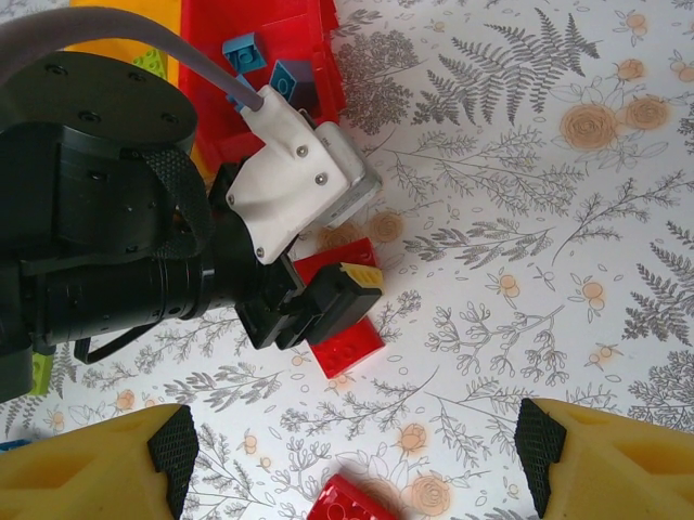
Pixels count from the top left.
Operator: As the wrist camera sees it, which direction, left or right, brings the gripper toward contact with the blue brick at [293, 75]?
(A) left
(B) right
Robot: A
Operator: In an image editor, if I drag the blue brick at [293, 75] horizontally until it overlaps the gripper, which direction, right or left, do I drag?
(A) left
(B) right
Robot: B
